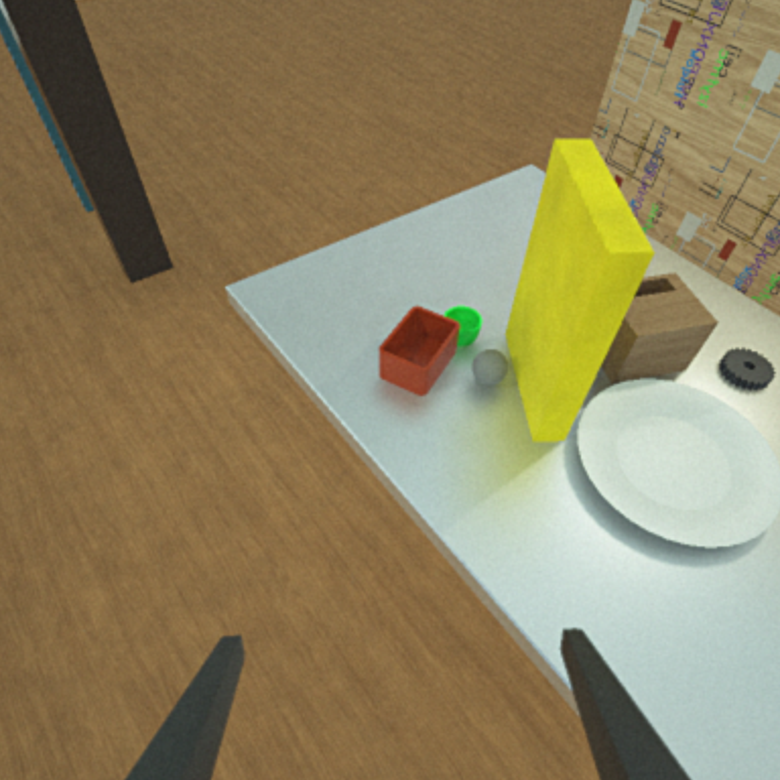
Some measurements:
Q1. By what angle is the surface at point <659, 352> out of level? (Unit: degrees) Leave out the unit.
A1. 90

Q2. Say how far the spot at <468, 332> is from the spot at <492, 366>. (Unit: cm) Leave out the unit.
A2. 6.6

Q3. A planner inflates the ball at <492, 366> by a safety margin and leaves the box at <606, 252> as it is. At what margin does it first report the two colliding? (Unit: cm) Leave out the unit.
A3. 1.4

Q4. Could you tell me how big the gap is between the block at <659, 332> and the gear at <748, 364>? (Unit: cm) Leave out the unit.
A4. 4.0

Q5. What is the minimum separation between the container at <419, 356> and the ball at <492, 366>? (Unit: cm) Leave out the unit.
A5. 2.9

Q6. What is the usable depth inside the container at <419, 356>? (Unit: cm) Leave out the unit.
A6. 3.6

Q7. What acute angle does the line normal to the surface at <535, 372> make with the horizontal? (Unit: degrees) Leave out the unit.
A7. 0

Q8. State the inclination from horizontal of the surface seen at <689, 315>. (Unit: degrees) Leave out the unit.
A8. 2

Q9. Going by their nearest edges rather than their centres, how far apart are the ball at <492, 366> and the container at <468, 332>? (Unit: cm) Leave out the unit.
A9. 3.3

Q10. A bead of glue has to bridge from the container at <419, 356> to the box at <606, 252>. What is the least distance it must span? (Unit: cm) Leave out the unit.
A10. 6.3

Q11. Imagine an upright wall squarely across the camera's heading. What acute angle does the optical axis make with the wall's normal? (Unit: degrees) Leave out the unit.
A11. 49

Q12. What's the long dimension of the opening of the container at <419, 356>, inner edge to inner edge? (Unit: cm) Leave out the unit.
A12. 7.7

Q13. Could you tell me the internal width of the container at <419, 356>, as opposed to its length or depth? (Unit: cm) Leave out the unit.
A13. 5.2

